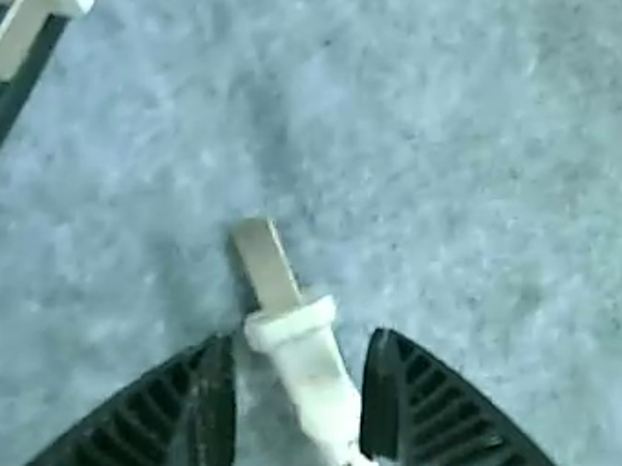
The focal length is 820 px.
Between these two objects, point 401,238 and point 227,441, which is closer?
point 227,441

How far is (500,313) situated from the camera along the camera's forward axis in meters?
0.17

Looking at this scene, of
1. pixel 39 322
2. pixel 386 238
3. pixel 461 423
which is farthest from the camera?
pixel 386 238

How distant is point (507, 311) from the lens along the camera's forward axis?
0.17 meters

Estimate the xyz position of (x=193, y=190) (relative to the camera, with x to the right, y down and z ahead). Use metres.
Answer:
(-0.021, -0.007, 0.146)

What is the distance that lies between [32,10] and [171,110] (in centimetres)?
3.0

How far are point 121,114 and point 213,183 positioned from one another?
2.0 cm

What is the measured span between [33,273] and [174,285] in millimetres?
23

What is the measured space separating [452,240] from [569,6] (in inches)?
2.26

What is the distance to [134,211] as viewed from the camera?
0.14 meters

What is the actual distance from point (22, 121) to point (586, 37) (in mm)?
116

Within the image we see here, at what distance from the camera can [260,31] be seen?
0.15 m

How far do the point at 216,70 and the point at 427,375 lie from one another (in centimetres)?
6.7

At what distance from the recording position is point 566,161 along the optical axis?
17.3cm

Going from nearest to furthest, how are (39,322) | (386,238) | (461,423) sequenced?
(461,423), (39,322), (386,238)

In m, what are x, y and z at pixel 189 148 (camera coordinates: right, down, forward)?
(-0.022, -0.015, 0.145)

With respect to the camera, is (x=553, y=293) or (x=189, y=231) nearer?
(x=189, y=231)

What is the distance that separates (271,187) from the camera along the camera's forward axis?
150 mm

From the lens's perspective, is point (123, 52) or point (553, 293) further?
point (553, 293)

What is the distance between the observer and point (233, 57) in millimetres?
148

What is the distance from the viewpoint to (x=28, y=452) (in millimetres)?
136

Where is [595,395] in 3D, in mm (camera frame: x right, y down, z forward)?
(59, 34, 174)

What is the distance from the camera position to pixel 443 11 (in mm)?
163
